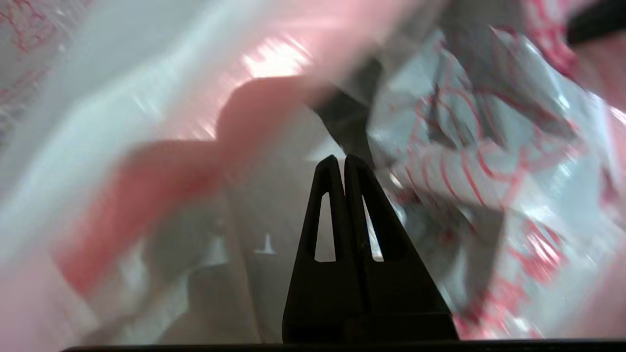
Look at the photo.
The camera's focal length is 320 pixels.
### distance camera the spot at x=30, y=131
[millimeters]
359 mm from the camera.

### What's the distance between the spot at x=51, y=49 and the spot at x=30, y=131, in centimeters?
Looks like 9.6 cm.

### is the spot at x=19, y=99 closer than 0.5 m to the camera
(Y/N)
Y

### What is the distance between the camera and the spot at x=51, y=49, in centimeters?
It's roughly 33.6 cm from the lens.

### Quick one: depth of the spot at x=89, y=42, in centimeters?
Roughly 34.9 cm.

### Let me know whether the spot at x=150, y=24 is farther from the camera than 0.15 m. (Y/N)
Y

